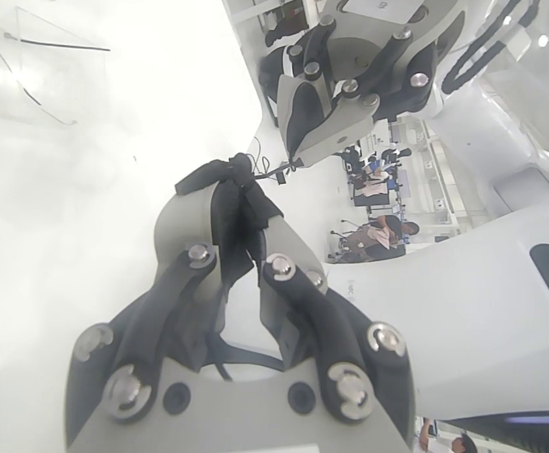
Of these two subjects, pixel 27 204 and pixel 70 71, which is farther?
pixel 70 71

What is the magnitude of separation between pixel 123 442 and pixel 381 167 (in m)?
5.540

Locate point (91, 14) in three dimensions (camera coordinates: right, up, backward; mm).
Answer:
(-242, 280, -329)

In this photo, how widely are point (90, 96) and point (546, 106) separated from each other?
654.8 cm

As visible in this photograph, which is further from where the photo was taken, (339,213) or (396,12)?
(339,213)

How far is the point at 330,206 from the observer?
4.628 m

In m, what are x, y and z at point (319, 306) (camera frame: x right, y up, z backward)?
(0.012, -0.021, -0.083)

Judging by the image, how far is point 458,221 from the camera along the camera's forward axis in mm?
4960

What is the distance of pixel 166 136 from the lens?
45.8cm

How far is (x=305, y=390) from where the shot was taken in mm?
69

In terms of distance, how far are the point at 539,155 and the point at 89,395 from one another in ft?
1.928

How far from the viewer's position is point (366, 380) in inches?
2.72

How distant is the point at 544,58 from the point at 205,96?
649.7 centimetres

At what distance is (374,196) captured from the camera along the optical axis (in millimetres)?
5197

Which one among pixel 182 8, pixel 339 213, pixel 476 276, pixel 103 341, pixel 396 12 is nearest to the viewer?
pixel 103 341

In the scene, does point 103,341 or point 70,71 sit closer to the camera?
point 103,341

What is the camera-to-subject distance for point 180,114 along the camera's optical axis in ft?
1.613

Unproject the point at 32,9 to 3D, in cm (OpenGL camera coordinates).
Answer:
(-26.5, 23.7, -26.5)

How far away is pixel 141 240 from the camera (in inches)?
16.10

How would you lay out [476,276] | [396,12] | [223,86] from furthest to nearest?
1. [223,86]
2. [476,276]
3. [396,12]

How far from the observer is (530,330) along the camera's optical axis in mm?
341

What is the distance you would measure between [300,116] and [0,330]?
1.061 ft

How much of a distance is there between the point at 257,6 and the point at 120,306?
236.8 cm
